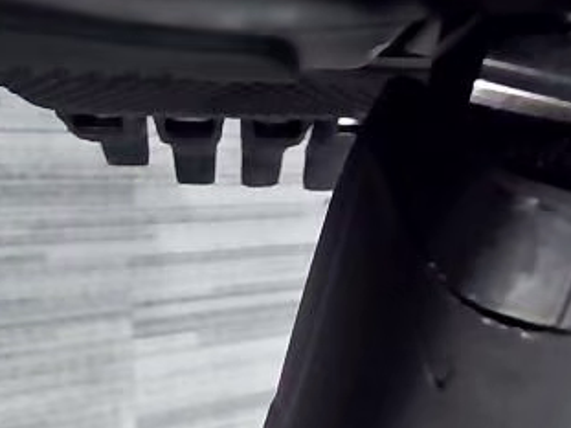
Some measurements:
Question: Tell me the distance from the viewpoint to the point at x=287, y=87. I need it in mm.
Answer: Somewhere near 74 millimeters.

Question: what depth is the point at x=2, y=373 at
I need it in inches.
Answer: I'd say 22.8 inches.

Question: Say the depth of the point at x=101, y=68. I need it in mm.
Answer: The point at x=101, y=68 sits about 63 millimeters away.

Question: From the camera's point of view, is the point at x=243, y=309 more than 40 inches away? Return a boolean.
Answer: false

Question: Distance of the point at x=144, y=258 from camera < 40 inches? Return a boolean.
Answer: true

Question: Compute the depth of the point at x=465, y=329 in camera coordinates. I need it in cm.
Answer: It's about 4.4 centimeters away.

